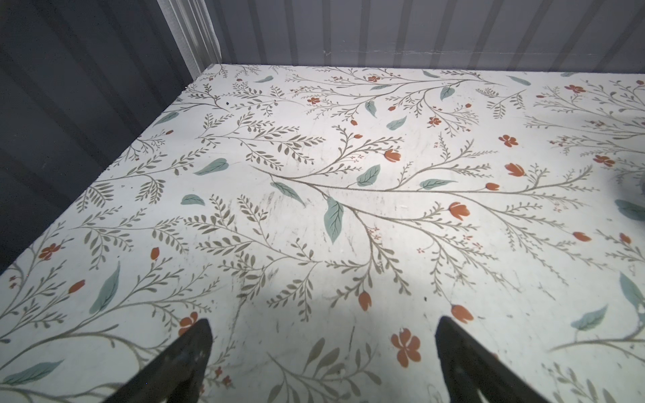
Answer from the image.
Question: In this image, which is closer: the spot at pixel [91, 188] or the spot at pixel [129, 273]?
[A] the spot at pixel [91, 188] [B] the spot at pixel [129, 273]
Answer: B

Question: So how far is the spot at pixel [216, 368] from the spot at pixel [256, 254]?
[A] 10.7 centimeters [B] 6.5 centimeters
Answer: B

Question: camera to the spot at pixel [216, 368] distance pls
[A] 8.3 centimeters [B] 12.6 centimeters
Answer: B

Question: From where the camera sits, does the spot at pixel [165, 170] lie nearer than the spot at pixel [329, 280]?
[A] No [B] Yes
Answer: A

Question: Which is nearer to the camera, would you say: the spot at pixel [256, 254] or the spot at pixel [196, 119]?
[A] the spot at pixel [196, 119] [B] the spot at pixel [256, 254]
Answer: B

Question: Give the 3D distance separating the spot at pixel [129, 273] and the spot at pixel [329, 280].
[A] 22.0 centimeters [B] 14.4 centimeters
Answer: B

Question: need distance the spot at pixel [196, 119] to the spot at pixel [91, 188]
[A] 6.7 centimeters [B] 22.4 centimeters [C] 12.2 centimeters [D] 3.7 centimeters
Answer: C

